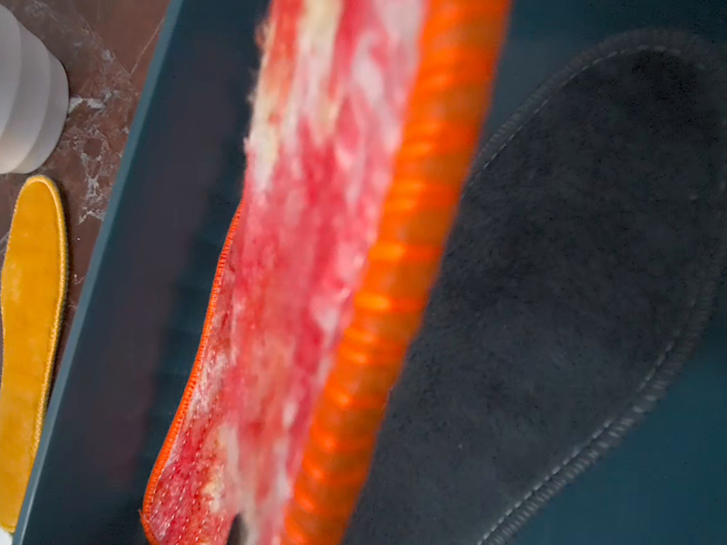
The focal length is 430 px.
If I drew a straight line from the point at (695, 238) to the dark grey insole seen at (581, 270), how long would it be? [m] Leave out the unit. 0.028
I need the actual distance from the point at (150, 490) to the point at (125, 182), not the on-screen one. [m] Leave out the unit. 0.142
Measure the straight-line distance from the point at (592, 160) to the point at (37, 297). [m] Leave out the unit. 0.323
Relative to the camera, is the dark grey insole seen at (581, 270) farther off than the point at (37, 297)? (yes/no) no
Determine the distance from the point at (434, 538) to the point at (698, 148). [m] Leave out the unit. 0.143
